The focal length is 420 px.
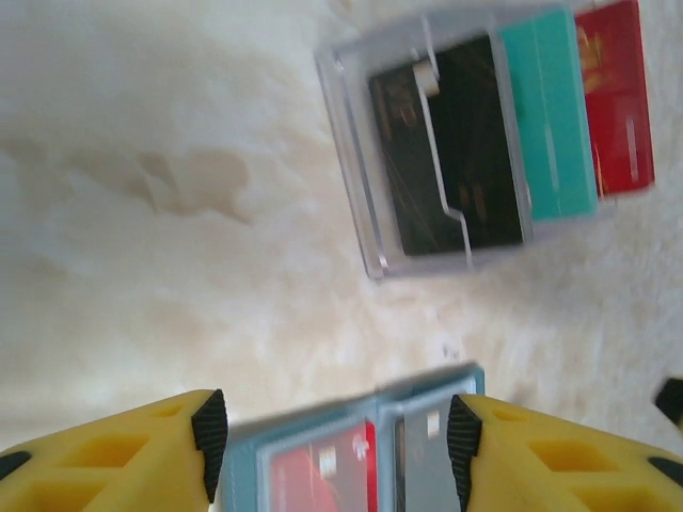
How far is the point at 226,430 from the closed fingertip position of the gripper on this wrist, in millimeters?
26

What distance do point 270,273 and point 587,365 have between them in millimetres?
294

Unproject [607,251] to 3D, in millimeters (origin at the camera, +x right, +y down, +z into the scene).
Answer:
(232, -7, 352)

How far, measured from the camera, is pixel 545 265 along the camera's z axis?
0.966ft

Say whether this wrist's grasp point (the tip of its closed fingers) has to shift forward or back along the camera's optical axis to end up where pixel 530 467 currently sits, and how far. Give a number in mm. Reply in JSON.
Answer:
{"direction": "back", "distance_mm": 33}

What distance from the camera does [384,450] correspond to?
19.5cm

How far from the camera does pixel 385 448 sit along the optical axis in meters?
0.20

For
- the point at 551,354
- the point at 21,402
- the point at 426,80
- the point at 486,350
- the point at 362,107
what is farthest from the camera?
the point at 551,354

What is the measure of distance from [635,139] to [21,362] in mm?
256

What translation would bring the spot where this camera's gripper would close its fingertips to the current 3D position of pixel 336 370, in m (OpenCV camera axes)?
(0.000, 0.016, 0.097)

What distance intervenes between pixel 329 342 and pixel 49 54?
0.14 meters

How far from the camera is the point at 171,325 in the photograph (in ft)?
0.49

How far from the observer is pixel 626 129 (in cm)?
19.1

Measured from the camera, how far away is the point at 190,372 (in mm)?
153

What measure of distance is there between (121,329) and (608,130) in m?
0.22

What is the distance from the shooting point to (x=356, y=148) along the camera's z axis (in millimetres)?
194

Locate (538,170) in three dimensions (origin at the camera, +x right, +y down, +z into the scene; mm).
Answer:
(92, -40, 188)

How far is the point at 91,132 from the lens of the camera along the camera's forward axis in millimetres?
132

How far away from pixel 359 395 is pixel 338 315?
0.134 ft

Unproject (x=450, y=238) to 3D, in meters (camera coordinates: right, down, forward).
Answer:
(0.052, -0.009, 0.186)

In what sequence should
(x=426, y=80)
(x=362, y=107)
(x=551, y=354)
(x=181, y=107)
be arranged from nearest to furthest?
(x=181, y=107)
(x=426, y=80)
(x=362, y=107)
(x=551, y=354)

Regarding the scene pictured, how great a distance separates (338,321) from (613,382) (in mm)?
309

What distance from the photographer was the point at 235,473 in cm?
15.4

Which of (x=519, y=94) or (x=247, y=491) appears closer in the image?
(x=247, y=491)

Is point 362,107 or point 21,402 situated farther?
point 362,107

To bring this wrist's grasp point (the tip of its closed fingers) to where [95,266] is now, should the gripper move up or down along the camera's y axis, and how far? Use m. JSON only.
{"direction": "up", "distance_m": 0.032}

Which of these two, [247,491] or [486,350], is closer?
[247,491]
